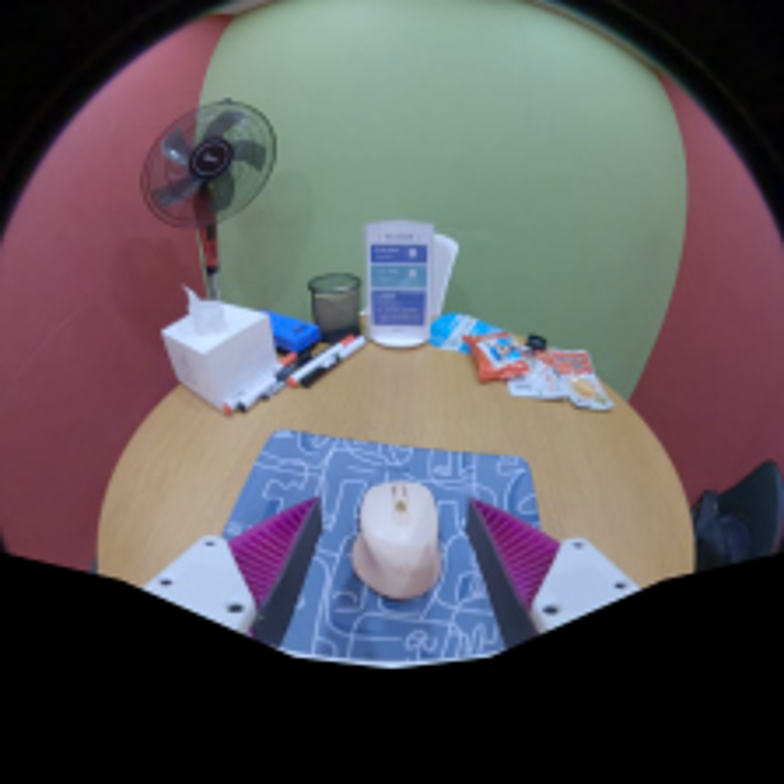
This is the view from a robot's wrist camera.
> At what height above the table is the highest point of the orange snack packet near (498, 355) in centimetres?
3.2 centimeters.
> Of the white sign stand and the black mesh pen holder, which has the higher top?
The white sign stand.
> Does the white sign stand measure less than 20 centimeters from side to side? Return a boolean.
True
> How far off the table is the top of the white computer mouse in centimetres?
4.7 centimeters.
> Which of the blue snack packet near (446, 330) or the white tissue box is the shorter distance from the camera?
The white tissue box.
